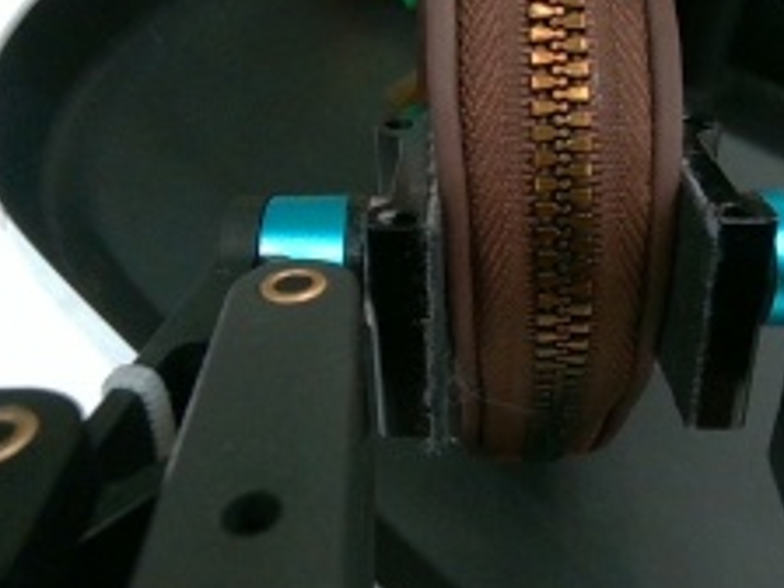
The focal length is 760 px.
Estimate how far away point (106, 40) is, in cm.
21.6
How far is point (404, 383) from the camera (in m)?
0.089
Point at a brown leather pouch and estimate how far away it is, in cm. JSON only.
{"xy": [547, 8], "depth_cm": 8.8}
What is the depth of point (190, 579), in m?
0.045
